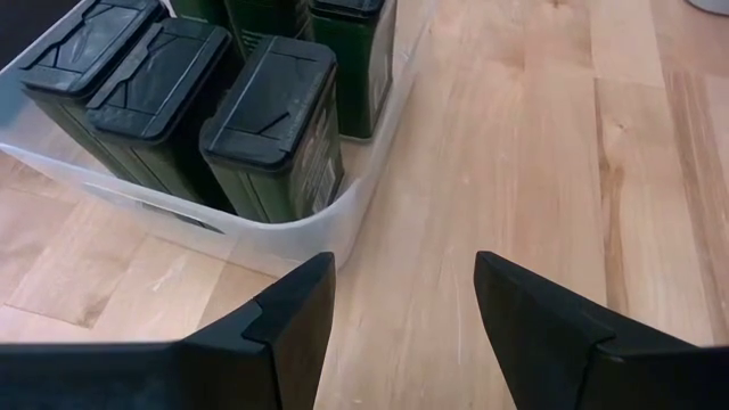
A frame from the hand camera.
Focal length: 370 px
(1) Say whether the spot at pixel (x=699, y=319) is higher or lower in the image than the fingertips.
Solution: In the image, the spot at pixel (x=699, y=319) appears lower than the fingertips.
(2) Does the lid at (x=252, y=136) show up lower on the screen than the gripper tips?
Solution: No.
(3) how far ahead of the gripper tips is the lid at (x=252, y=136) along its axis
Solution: 1.9 centimeters along the approach axis.
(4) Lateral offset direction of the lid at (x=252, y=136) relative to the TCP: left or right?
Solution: I'm going with left.
